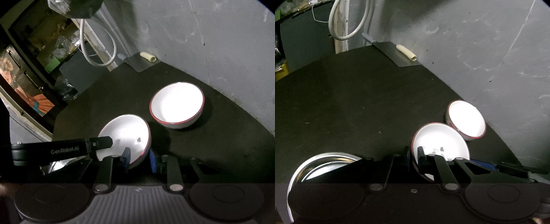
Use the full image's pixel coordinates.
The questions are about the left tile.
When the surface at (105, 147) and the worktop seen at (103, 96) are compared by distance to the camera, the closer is the surface at (105, 147).
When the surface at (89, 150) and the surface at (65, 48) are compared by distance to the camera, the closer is the surface at (89, 150).
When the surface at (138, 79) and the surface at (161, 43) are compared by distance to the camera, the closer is the surface at (161, 43).
